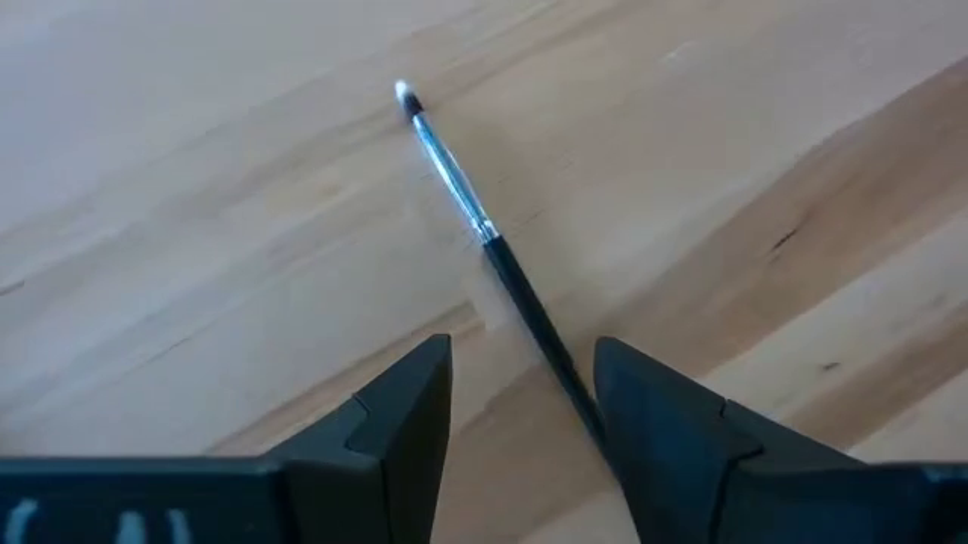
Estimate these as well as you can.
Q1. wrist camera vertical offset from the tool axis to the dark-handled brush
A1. 0.6 inches up

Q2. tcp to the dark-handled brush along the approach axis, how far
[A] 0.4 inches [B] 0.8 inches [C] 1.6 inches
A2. C

